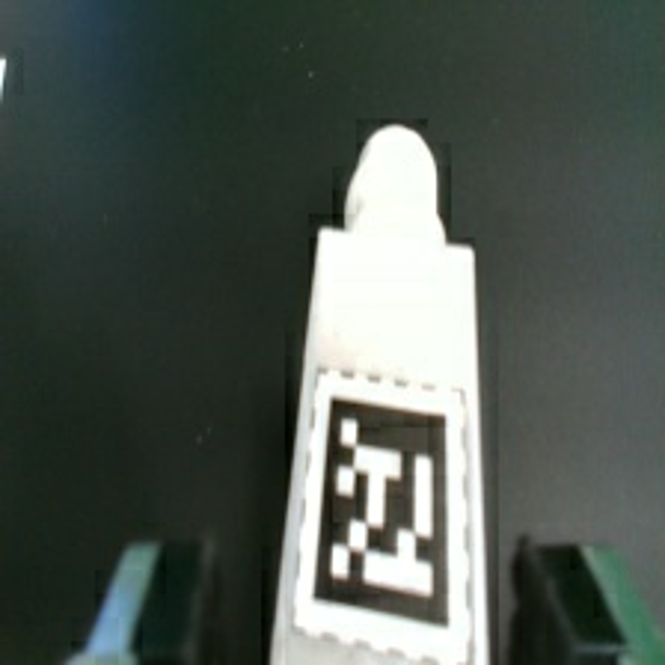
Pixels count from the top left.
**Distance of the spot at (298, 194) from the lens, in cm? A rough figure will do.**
14 centimeters

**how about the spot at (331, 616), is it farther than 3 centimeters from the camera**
yes

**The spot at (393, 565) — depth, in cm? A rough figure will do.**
7 centimeters

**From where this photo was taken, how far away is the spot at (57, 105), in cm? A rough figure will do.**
15 centimeters

